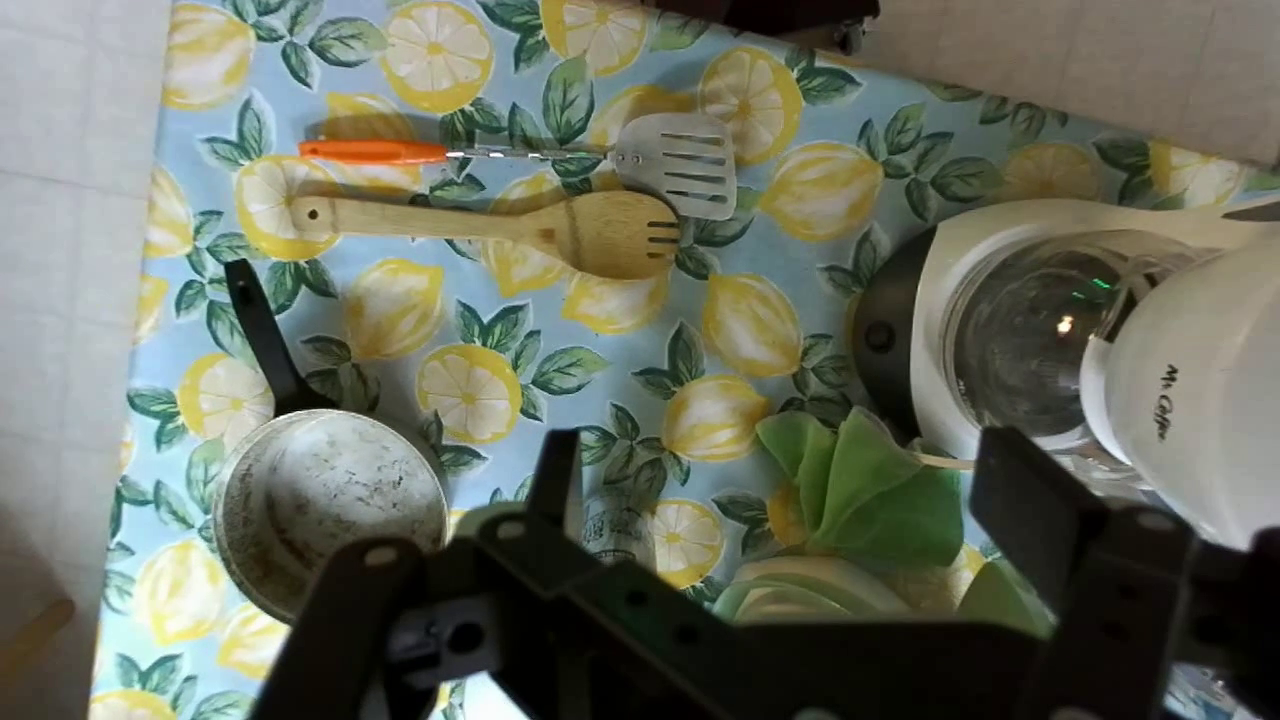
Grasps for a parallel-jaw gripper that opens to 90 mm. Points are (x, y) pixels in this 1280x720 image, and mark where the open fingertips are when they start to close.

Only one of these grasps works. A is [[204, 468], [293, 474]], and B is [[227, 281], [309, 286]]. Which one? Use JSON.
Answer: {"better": "A", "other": "off_balance"}

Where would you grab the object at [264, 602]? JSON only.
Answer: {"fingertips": [[221, 445], [302, 450]]}

